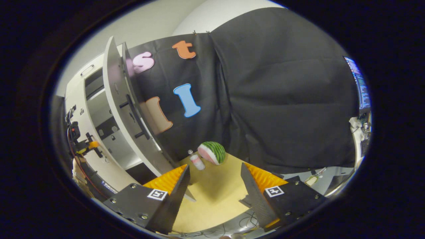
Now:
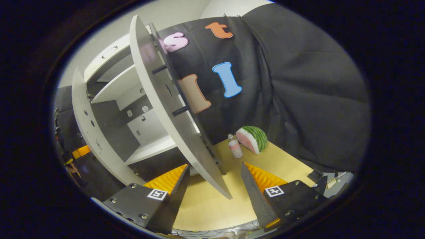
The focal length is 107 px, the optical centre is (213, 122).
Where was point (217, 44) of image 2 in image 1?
[179, 65]
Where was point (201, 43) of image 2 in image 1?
[165, 65]
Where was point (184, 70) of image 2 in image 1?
[149, 92]
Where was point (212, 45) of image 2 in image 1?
[174, 66]
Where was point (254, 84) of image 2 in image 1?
[212, 103]
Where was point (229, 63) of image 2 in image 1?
[189, 85]
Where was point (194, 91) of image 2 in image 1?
[157, 113]
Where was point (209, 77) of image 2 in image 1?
[170, 99]
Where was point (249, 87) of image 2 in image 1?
[208, 106]
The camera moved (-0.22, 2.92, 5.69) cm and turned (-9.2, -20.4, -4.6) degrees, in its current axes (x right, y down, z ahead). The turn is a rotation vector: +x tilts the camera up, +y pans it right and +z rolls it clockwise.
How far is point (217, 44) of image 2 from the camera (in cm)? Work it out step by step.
In image 1: (179, 65)
Lens distortion: too large to triangulate
Depth ≈ 61.2 cm
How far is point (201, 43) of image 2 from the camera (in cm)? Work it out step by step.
In image 1: (165, 65)
Lens distortion: too large to triangulate
Depth ≈ 58.9 cm
